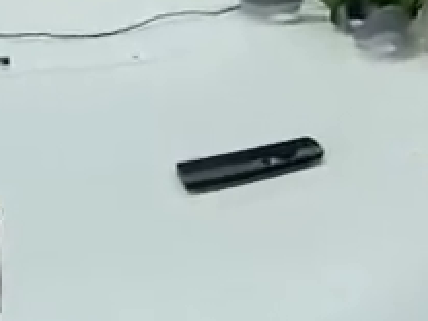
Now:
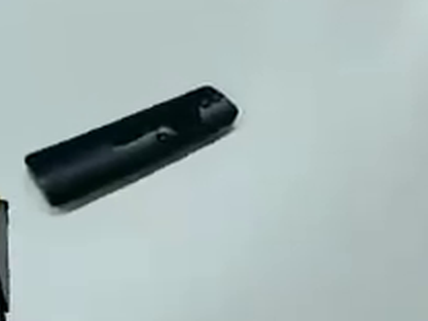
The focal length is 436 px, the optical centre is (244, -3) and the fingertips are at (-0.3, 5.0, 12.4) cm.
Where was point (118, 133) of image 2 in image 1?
[239, 157]
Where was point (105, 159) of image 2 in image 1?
[227, 171]
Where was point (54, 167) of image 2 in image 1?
[193, 171]
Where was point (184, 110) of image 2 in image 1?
[287, 149]
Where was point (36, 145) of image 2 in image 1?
[183, 158]
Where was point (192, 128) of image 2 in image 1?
[289, 159]
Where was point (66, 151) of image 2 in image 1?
[204, 163]
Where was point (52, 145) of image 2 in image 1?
[195, 159]
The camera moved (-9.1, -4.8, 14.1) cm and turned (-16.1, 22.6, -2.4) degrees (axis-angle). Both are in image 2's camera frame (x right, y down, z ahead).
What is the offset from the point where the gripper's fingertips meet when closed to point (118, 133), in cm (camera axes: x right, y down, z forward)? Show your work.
In image 1: (239, 157)
Lens distortion: noticeable, but triangulation still works here
Without the rotation = (239, 157) rotated by (16.1, -22.6, 2.4) degrees = (57, 30)
Parallax in y = 30 - 133 = -103 px
Pixels from centre = 30 - (-3) = 33 px
Depth = (focal length * move down - pixels from centre * move ahead) / parallax = (436 * (-4.8) - 33 * 14.1) / (-103) = (-2092.8 - 465.3) / (-103) = -2558.1 / (-103) = 24.8 cm
Right of the camera ~ -7.7 cm
Down from the camera ~ 8.3 cm
Offset = (right, down, depth) - fingertips = (-7.7, 8.3, 24.8) - (-0.3, 5.0, 12.4) = (-7.4, 3.3, 12.4) cm
Between the fingers? no
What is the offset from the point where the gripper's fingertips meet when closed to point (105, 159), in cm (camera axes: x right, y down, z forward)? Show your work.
In image 1: (227, 171)
Lens distortion: noticeable, but triangulation still works here
Without the rotation = (227, 171) rotated by (16.1, -22.6, 2.4) degrees = (44, 44)
Parallax in y = 44 - 159 = -115 px
Pixels from centre = 44 - (-3) = 47 px
Depth = (focal length * move down - pixels from centre * move ahead) / parallax = (436 * (-4.8) - 47 * 14.1) / (-115) = (-2092.8 - 662.7) / (-115) = -2755.5 / (-115) = 24.0 cm
Right of the camera ~ -8.3 cm
Down from the camera ~ 9.7 cm
Offset = (right, down, depth) - fingertips = (-8.3, 9.7, 24.0) - (-0.3, 5.0, 12.4) = (-8.0, 4.7, 11.6) cm
Between the fingers? no
